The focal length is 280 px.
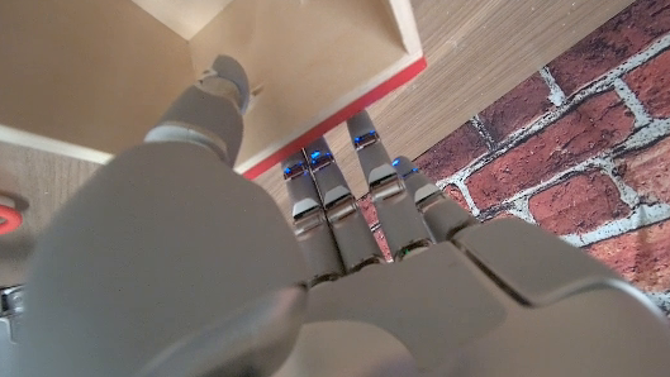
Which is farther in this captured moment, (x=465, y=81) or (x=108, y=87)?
(x=465, y=81)

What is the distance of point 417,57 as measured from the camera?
0.354 ft

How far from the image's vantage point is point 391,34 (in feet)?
0.361

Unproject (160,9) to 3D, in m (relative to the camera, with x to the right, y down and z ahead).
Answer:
(-0.085, -0.080, 0.146)

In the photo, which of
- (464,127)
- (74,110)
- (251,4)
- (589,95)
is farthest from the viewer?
(464,127)

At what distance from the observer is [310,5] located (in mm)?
128

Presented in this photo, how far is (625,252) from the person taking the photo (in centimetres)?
28.1

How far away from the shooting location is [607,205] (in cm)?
29.2

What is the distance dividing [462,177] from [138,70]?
388 millimetres

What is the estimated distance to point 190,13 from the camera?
15.2cm

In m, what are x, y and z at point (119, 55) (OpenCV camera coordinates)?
(-0.088, -0.050, 0.124)

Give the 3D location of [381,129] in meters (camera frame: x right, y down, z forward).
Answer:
(0.056, -0.063, 0.331)

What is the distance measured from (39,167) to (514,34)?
397 mm

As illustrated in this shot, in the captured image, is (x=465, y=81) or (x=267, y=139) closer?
(x=267, y=139)

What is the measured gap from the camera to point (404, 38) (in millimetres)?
101

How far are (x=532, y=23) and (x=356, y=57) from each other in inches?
9.35

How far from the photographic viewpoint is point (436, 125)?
372mm

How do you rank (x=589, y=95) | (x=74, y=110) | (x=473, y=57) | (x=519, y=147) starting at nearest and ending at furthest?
(x=74, y=110), (x=473, y=57), (x=589, y=95), (x=519, y=147)

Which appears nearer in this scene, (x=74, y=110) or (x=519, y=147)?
(x=74, y=110)

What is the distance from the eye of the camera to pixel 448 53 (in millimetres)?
252

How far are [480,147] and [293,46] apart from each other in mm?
341

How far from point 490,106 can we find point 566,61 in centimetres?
8.9

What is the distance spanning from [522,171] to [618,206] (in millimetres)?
98
